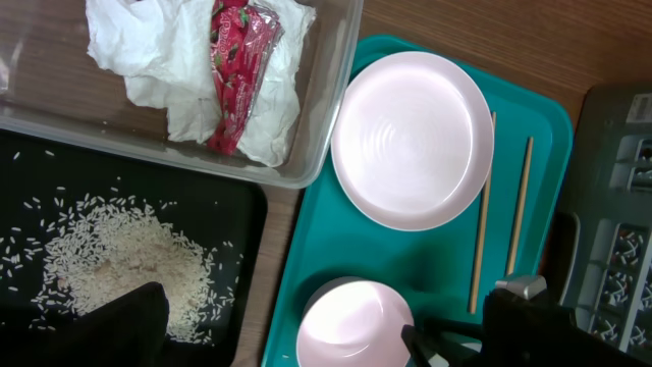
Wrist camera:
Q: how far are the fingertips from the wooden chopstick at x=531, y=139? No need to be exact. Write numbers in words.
sixteen inches

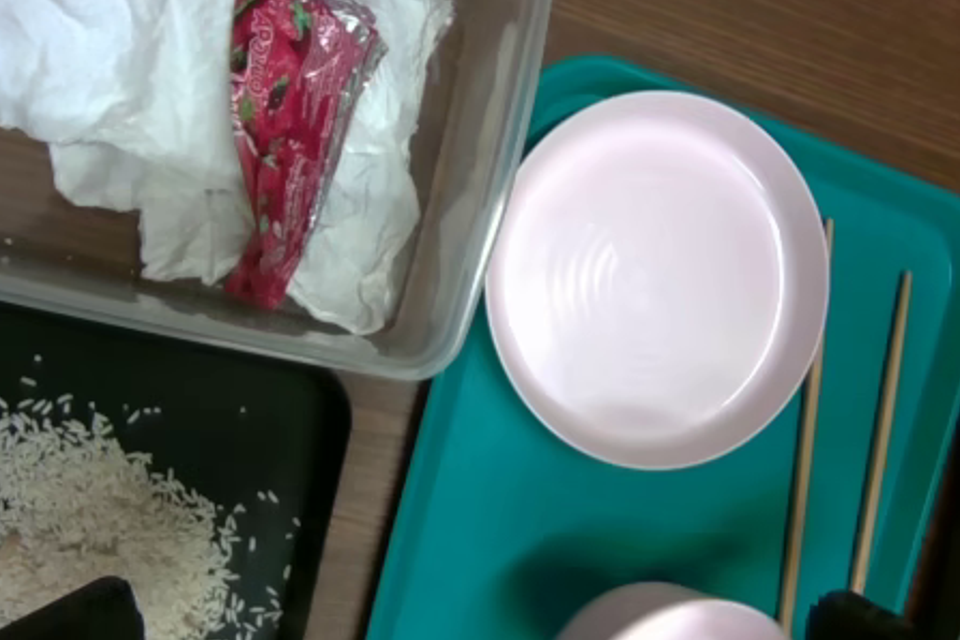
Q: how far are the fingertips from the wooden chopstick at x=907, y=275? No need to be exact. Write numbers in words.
sixteen inches

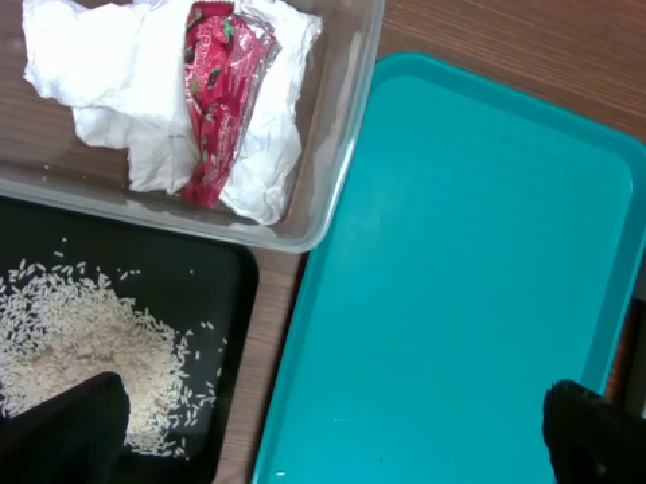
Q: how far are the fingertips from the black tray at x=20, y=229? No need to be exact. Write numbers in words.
twelve inches

